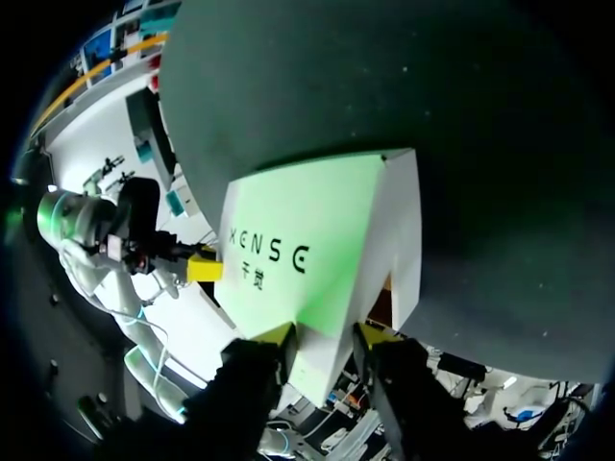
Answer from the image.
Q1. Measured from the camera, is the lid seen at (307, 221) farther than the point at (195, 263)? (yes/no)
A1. No.

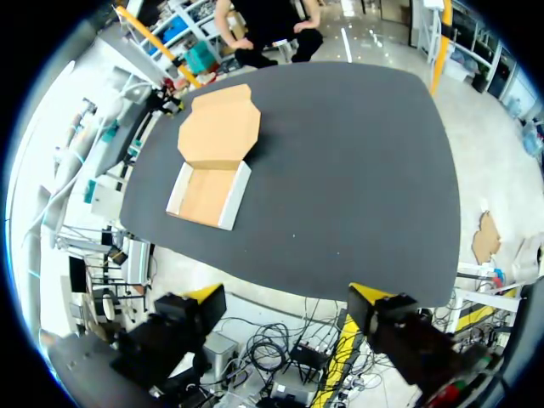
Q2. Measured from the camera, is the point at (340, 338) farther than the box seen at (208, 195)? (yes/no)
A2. Yes.

